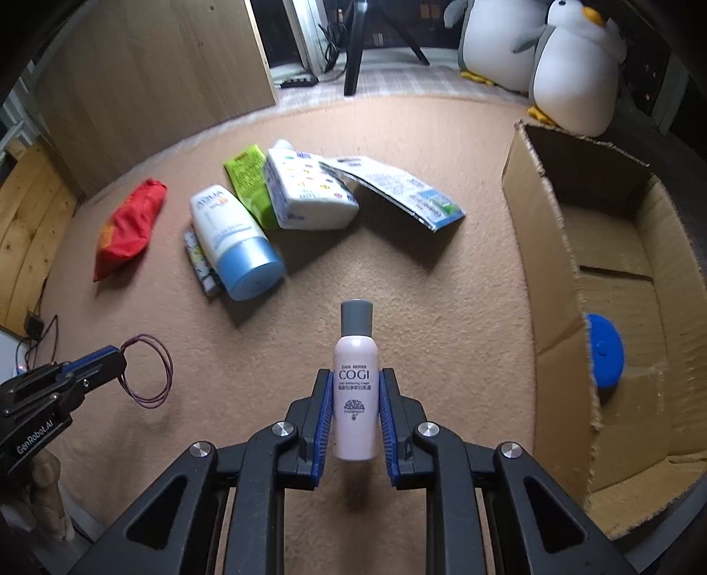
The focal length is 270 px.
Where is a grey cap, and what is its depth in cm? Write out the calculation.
Location: (357, 312)
Edges: (356, 299), (356, 335)
Apparent size = 335 − 299 = 36 px
True size ≈ 1.6 cm
Depth = focal length × true size / apparent size = 270 × 1.6 / 36 = 12.0 cm
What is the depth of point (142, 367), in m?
0.183
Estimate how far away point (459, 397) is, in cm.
14.3
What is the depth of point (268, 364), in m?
0.168
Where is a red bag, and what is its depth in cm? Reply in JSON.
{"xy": [126, 232], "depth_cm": 20.9}
